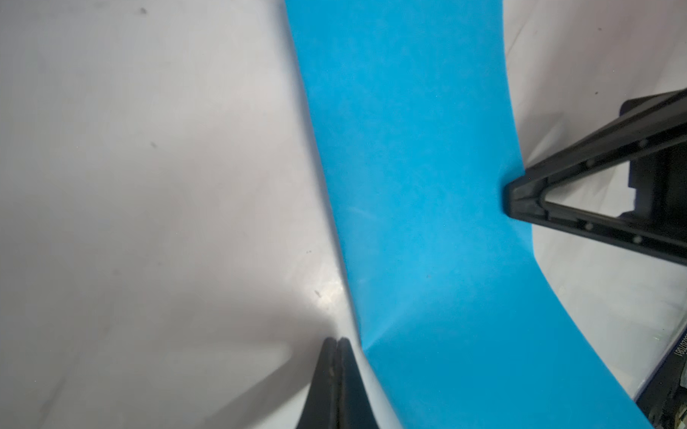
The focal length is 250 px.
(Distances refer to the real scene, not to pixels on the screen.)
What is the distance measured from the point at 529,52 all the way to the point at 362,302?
13.4cm

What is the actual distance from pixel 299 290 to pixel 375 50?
0.081m

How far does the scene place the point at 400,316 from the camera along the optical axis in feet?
0.350

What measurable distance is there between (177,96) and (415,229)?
89 millimetres

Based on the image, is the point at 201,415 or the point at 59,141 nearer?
the point at 59,141

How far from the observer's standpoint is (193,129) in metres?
0.068

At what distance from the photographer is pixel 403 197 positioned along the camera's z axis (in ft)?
0.324

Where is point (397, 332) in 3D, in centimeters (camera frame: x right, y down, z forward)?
(2.2, 4.6, 10.7)

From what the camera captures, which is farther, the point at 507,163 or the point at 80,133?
the point at 507,163

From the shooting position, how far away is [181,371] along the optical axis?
76 mm

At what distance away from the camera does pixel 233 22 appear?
0.223 ft

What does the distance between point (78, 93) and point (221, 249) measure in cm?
4.8

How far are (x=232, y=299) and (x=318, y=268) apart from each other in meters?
0.029

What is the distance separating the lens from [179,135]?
6.7 centimetres

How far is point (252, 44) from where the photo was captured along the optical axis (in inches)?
2.79

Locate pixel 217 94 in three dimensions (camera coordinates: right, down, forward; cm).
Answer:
(-3.5, -3.1, 6.9)

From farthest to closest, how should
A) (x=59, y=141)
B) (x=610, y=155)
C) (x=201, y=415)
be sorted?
1. (x=610, y=155)
2. (x=201, y=415)
3. (x=59, y=141)

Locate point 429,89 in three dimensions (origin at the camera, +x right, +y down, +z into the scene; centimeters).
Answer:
(3.3, -4.5, 9.7)

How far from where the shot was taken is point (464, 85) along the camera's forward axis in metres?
0.105

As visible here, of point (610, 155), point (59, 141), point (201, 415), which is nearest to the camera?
point (59, 141)

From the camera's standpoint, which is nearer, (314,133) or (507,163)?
(314,133)

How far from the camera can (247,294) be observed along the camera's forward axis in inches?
3.21

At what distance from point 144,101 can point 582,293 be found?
10.14 inches
